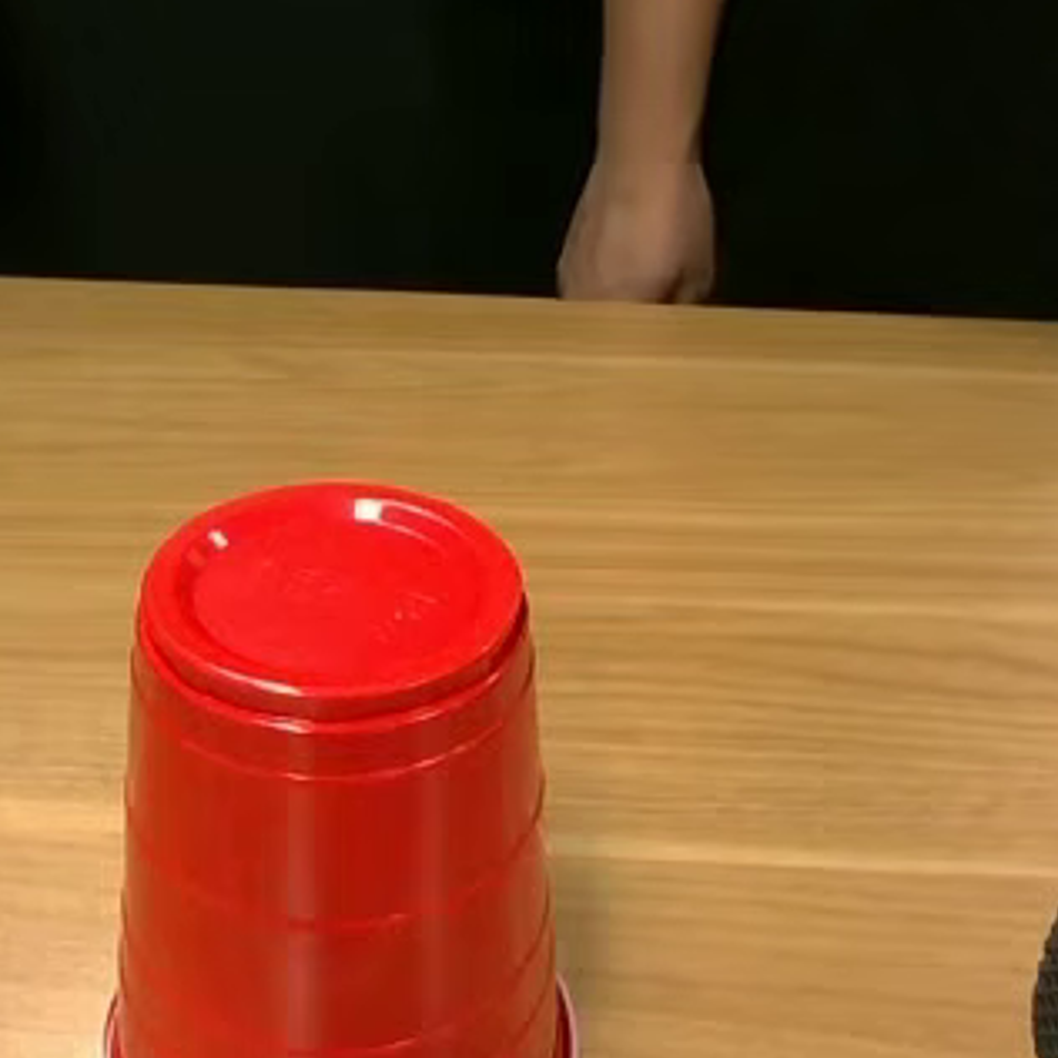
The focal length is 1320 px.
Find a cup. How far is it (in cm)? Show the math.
Position in the image: (339, 1032)
Opposite edges: (125, 870), (544, 870)
Size in the image = 544 - 125 = 419 px
True size ≈ 6.8 cm
Distance = focal length * true size / size in the image = 1320 * 6.8 / 419 = 21.4 cm
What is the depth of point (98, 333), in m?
0.57
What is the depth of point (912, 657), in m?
0.38
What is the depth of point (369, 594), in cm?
20.2
